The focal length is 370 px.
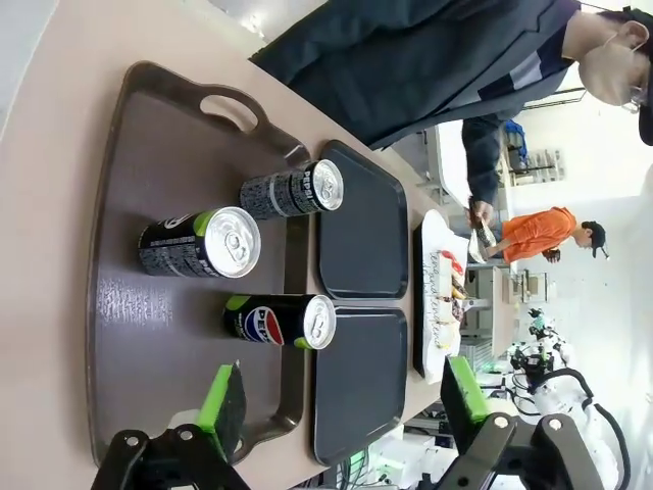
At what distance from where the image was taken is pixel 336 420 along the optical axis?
22.00 inches

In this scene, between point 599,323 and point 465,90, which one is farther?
point 599,323

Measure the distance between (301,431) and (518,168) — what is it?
320.7 cm

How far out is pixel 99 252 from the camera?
11.03 inches

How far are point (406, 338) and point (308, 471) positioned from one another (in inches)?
15.16

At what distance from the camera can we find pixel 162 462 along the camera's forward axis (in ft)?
0.273

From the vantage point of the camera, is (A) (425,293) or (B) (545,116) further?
(B) (545,116)

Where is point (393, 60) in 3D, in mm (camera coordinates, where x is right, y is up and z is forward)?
(118, 334, 588)

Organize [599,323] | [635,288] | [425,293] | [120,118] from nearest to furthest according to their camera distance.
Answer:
[120,118] → [425,293] → [635,288] → [599,323]

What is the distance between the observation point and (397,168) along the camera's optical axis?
0.860m

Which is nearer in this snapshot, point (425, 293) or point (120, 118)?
point (120, 118)

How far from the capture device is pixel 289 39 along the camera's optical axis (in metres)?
0.592

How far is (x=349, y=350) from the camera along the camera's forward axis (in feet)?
1.992

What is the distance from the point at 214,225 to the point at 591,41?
697 mm

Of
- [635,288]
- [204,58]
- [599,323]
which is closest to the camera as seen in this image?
[204,58]

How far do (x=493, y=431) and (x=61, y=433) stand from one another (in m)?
0.325

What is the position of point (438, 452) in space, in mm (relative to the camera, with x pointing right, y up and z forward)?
(316, -572, 904)

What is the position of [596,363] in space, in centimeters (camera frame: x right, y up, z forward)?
(249.3, -105.0, 265.5)

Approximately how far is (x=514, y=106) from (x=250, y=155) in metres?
0.548

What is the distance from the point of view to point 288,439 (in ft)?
1.521

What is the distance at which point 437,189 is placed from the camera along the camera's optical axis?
1.163m

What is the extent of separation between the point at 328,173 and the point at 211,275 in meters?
0.172

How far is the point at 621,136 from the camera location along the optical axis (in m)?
2.415
